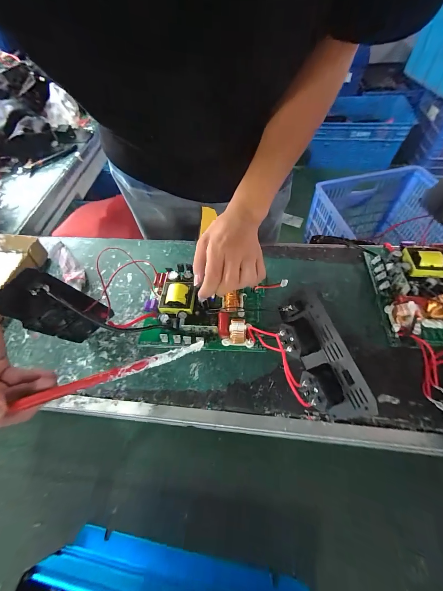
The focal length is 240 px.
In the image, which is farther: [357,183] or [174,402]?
[357,183]

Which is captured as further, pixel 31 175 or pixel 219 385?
pixel 31 175

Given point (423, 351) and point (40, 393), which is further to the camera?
point (423, 351)

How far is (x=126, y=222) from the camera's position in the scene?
116.3 centimetres

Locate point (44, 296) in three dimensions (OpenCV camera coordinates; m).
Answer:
(-0.174, 0.001, 0.240)

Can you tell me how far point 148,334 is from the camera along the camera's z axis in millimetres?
333

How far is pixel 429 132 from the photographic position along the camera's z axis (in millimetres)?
1469

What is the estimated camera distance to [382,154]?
1.54 metres

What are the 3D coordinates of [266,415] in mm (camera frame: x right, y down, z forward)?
(50, 135, 276)

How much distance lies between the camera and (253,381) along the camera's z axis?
29.5cm

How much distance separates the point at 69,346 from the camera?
0.34 m

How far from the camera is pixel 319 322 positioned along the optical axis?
0.908ft

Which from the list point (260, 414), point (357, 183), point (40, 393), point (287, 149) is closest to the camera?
point (40, 393)

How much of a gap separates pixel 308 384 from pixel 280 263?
0.643 feet

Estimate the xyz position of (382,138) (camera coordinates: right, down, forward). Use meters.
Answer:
(1.016, -0.991, 1.542)

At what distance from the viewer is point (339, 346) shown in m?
0.26

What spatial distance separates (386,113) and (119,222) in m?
1.86

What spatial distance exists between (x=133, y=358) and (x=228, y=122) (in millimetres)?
470

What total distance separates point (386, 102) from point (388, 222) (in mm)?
1067

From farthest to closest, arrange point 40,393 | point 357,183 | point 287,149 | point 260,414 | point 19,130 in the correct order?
point 357,183, point 19,130, point 287,149, point 260,414, point 40,393

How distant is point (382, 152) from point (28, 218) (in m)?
1.91

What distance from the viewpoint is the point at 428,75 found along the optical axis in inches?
52.24

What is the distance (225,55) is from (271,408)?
0.56 m
